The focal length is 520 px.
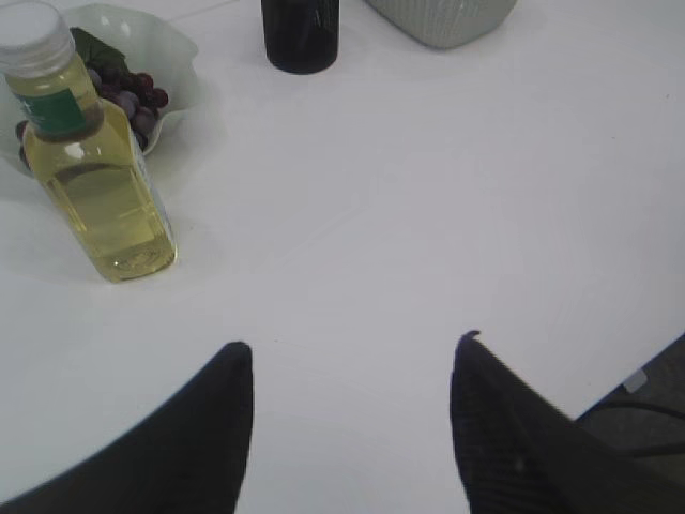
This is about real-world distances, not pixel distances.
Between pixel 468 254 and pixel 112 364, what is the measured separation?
28.4 centimetres

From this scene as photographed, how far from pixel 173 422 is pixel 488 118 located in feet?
1.64

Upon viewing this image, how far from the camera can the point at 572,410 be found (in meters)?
0.37

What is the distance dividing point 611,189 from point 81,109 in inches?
16.97

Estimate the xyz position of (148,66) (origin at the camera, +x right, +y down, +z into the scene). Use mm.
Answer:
(-194, -173, 529)

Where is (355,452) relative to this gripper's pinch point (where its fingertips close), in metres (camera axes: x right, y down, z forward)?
(0.006, 0.107, 0.224)

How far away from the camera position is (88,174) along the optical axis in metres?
0.32

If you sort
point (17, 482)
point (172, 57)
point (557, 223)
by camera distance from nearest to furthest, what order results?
point (17, 482)
point (557, 223)
point (172, 57)

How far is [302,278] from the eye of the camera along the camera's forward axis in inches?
16.44

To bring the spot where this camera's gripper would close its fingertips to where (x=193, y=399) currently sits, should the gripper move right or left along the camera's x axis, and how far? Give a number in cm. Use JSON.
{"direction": "left", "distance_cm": 2.8}

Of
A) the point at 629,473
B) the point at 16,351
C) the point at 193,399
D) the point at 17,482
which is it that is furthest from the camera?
the point at 16,351

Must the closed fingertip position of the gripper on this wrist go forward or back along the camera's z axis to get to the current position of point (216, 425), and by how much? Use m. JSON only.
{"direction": "back", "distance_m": 0.029}

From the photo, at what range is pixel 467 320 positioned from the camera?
0.40 m

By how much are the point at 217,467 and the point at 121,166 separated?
0.892 ft

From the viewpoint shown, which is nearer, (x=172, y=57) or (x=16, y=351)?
(x=16, y=351)

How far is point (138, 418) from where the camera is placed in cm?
35.5

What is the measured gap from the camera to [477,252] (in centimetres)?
43.8

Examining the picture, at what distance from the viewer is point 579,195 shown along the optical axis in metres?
0.47

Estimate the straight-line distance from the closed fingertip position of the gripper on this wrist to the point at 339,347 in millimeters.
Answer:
270

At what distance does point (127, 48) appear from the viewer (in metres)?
0.53

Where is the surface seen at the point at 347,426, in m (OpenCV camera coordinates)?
(0.003, 0.125, 0.354)

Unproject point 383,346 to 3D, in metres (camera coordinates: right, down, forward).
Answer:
(0.030, 0.078, 0.388)

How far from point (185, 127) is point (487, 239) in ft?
0.99

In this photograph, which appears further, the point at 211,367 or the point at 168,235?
the point at 168,235

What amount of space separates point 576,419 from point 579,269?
0.12m

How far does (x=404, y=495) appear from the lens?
0.33 metres

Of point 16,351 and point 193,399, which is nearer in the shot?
point 193,399
